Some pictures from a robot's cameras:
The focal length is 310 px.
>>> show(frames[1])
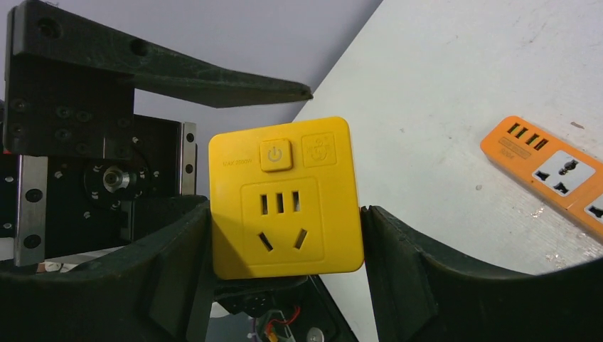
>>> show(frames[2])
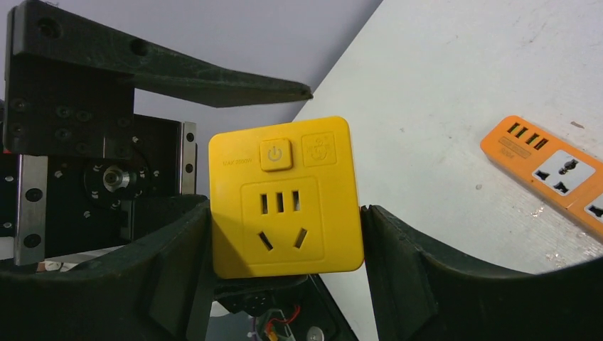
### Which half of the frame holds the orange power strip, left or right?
right

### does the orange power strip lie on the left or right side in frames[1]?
right

